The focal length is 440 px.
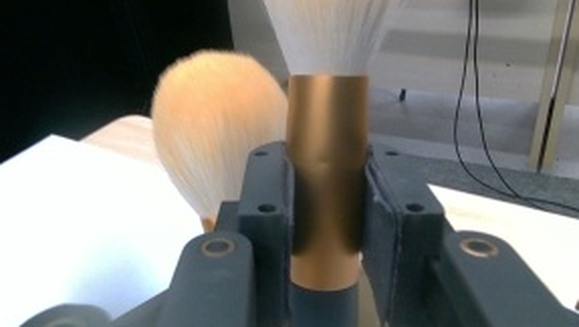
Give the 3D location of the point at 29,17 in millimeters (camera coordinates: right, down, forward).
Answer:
(-729, -410, 1204)

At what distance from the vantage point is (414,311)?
0.259 feet

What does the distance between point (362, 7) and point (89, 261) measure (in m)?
0.30

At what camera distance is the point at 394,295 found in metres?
0.08

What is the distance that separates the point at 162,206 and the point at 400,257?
310mm

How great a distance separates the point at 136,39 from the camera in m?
1.32

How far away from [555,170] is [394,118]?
603 millimetres

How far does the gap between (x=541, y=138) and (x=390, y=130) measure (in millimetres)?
532

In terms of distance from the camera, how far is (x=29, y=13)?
120.0 centimetres

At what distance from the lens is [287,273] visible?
3.00 inches

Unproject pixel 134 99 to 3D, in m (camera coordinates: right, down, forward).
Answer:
(-0.543, -0.223, 1.523)

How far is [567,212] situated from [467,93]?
0.44m

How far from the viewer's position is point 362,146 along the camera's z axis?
3.49 inches

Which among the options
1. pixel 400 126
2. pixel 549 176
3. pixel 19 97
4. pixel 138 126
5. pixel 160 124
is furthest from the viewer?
pixel 400 126

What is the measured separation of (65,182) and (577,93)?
4.278ft

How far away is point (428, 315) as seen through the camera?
7.7 cm

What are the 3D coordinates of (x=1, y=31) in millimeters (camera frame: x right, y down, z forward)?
(-772, -354, 1150)

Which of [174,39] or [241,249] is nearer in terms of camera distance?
[241,249]

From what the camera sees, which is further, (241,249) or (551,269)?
(551,269)

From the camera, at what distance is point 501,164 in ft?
4.75

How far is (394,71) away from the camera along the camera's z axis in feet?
4.71

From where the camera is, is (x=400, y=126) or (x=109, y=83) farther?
(x=400, y=126)

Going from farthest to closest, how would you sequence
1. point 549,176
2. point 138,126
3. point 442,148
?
point 442,148, point 549,176, point 138,126
